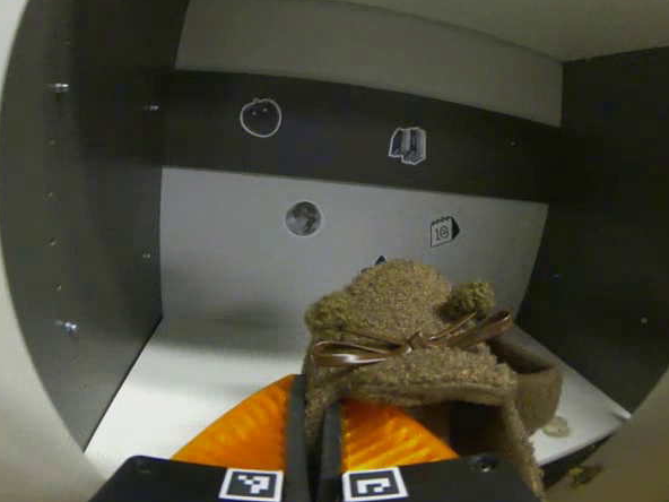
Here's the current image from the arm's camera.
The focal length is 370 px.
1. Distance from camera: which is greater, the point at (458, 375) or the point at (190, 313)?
point at (190, 313)
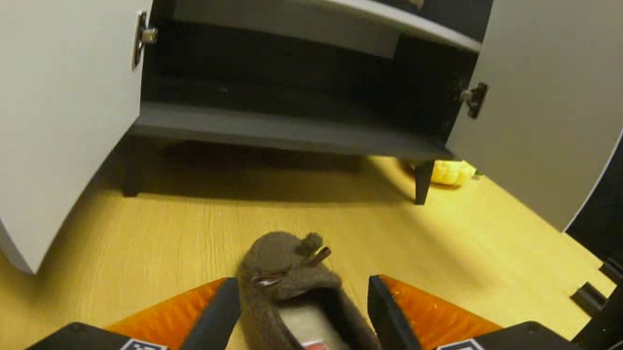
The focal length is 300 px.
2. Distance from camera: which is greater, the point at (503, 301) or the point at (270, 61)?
point at (270, 61)
